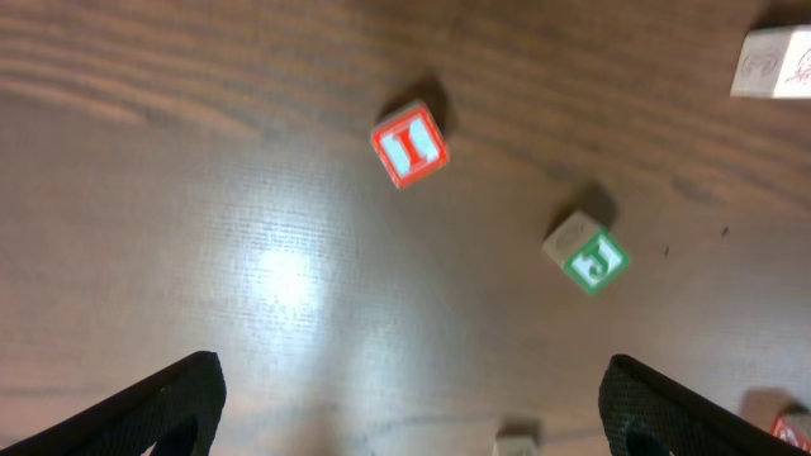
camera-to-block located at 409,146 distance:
7.8 in
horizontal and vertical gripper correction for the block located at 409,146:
0.1 in right / 0.8 in up
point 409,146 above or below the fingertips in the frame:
above
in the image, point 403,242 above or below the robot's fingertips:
above
